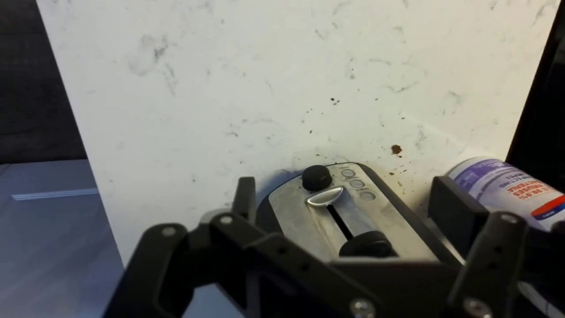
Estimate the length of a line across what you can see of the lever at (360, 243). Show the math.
Physical span: about 3.3 cm
Endpoints: (344, 243), (391, 244)
Apparent span = sqrt((391 - 344)^2 + (244 - 243)^2) = 47 px
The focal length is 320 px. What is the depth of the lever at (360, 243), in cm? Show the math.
Depth = focal length * physical span / apparent span = 320 * 3.3 / 47 = 22.5 cm
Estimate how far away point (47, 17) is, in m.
0.239
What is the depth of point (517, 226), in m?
0.113
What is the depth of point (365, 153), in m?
0.365
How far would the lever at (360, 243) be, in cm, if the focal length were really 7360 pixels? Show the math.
Depth = focal length * physical span / apparent span = 7360 * 3.3 / 47 = 516.8 cm
